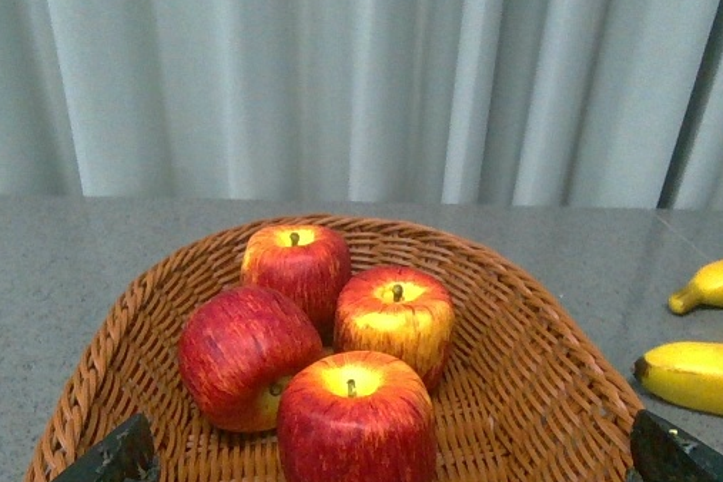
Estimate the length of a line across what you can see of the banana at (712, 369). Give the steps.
Actual size ≈ 4.0 cm
Opposite edges: (708, 411), (716, 343)
Size in pixels = √((716 - 708)² + (411 - 343)²) = 68 px
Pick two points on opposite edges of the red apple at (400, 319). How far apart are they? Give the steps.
Actual size ≈ 6.3 cm
Opposite edges: (340, 293), (450, 341)
Size in pixels = √((450 - 340)² + (341 - 293)²) = 120 px
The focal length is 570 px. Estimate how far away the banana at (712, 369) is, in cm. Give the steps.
Distance = focal length × actual size / size in pixels = 570 × 4.0 / 68 = 33.5 cm
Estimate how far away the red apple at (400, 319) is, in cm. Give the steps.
Distance = focal length × actual size / size in pixels = 570 × 6.3 / 120 = 29.9 cm
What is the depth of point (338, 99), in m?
0.606
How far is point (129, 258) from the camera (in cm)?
50.1
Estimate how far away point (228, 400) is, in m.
0.268
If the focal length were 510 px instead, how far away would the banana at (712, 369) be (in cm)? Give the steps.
Distance = focal length × actual size / size in pixels = 510 × 4.0 / 68 = 30.0 cm
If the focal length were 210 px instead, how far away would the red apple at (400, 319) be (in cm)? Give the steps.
Distance = focal length × actual size / size in pixels = 210 × 6.3 / 120 = 11.0 cm
